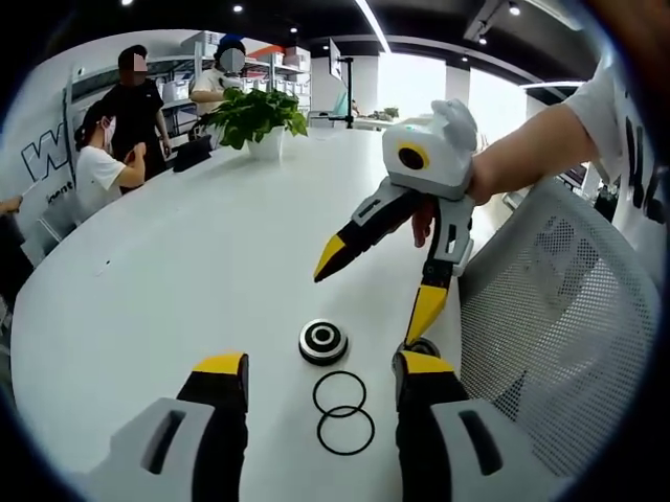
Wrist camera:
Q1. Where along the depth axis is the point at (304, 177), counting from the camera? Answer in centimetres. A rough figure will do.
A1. 58

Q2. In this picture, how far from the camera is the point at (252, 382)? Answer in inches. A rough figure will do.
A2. 7

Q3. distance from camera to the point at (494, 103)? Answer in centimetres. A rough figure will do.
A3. 271

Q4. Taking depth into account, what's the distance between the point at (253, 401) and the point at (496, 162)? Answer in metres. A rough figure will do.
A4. 0.34

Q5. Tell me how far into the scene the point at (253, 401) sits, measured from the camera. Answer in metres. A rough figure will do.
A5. 0.15

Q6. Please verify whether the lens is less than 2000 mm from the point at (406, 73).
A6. no

